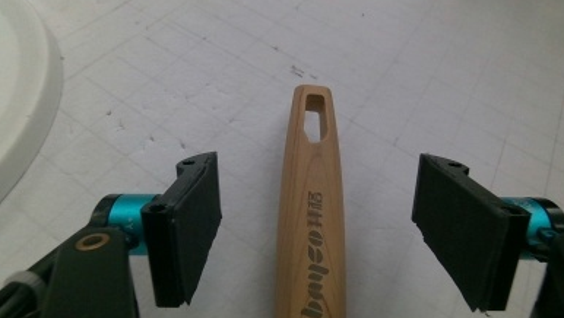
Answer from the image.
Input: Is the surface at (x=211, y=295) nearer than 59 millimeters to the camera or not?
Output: No
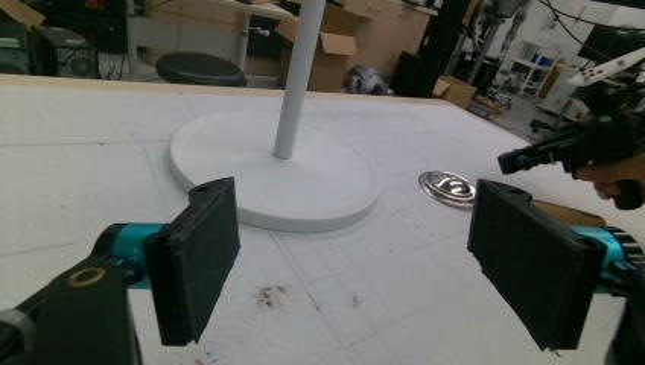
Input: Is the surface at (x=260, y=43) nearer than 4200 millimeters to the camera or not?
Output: Yes
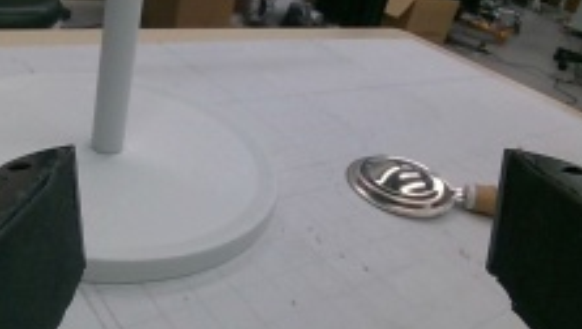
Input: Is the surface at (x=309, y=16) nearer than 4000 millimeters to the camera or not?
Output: Yes
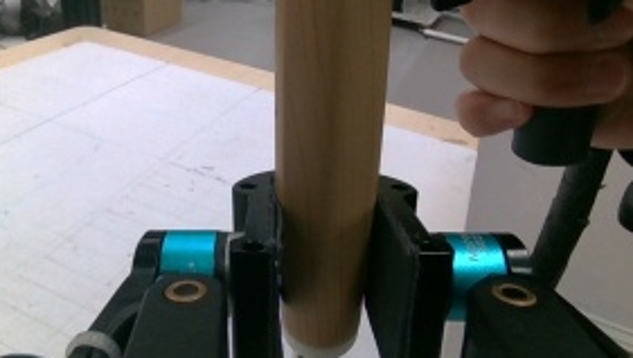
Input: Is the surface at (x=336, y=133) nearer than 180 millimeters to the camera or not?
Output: Yes
